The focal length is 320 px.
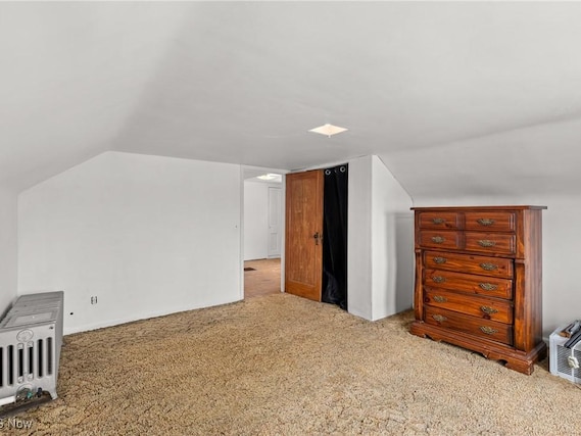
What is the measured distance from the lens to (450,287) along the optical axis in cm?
308

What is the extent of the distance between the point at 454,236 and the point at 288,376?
2.02m

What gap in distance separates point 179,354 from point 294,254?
8.10 feet

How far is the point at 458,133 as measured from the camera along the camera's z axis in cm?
271

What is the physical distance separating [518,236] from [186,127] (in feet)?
9.76

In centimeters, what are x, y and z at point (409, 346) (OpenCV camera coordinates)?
(117, 125, 304)

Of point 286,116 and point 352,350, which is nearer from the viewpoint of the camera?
point 286,116

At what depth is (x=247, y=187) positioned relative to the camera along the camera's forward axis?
8590mm

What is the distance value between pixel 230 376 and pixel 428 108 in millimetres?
2507

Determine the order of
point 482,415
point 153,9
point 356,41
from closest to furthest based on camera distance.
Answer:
point 153,9
point 356,41
point 482,415

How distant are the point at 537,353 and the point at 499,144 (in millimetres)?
1861

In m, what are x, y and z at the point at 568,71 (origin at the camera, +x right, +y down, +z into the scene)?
(1.43, -0.75, 1.57)

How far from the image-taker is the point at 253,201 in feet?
28.7

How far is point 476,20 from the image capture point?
119cm

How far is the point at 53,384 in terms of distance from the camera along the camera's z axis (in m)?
2.25

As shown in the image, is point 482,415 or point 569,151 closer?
point 482,415

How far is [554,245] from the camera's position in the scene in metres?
2.98

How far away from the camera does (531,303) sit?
2.69 metres

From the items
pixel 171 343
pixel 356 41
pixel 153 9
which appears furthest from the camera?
pixel 171 343

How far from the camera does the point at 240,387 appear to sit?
2.37m

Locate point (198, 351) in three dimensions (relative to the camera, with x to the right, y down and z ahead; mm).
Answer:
(-857, 1255, 2998)

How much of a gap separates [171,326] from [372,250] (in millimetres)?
2523

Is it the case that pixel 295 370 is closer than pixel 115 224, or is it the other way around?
pixel 295 370
